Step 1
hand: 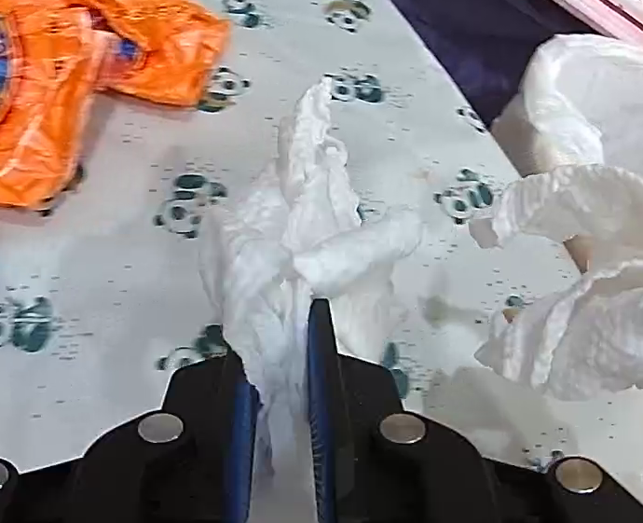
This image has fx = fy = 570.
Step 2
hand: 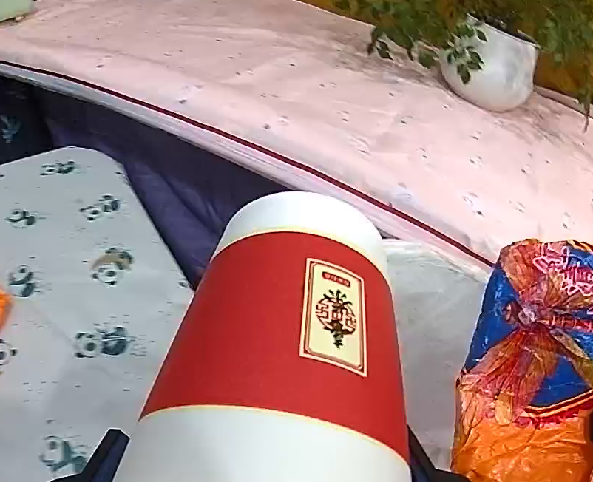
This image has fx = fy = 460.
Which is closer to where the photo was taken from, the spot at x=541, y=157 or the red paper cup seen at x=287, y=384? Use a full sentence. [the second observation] Between the spot at x=541, y=157 and the red paper cup seen at x=287, y=384, the one closer to the camera is the red paper cup seen at x=287, y=384.
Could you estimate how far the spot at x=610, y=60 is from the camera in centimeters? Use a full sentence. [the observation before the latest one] Along the camera's viewing axis, the spot at x=610, y=60 is 39.0 centimetres out.
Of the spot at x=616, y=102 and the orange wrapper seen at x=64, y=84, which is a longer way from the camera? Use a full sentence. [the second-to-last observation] Out of the spot at x=616, y=102 and the orange wrapper seen at x=64, y=84, the one further from the camera is the spot at x=616, y=102.
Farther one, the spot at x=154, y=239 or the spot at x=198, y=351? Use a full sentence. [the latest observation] Comparing the spot at x=198, y=351 and the spot at x=154, y=239, the more distant object is the spot at x=154, y=239.
